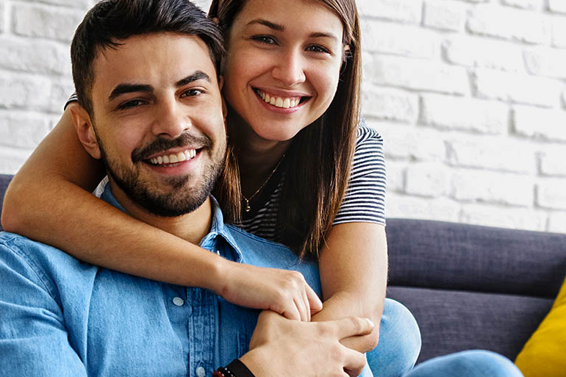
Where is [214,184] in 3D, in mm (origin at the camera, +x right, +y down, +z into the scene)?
(-112, -6, 1376)

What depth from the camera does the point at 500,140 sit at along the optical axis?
2584 millimetres

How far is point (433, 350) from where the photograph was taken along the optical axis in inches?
81.5

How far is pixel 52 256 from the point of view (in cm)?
116

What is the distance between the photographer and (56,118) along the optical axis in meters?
2.22

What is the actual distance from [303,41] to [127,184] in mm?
421

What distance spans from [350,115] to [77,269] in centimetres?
62

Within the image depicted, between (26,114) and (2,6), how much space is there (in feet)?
0.94

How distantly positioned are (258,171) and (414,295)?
0.72 m

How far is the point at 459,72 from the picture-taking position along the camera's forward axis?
2.55 meters

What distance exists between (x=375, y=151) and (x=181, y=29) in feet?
1.70

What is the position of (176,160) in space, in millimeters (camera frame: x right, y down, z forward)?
(-158, -41, 1249)

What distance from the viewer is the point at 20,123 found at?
85.8 inches

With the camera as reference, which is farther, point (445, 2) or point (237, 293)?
point (445, 2)

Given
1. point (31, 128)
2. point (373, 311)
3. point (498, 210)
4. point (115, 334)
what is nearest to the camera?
point (115, 334)

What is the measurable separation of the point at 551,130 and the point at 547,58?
0.22 m

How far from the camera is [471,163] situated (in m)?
2.56

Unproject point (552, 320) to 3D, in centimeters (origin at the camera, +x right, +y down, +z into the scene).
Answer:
(66, 32, 213)

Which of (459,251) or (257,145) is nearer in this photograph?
(257,145)

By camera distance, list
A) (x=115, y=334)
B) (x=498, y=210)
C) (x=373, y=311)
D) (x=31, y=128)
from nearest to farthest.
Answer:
1. (x=115, y=334)
2. (x=373, y=311)
3. (x=31, y=128)
4. (x=498, y=210)

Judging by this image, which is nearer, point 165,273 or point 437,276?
point 165,273

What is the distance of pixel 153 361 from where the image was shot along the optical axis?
1.16 m

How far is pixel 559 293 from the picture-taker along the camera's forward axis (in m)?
2.24
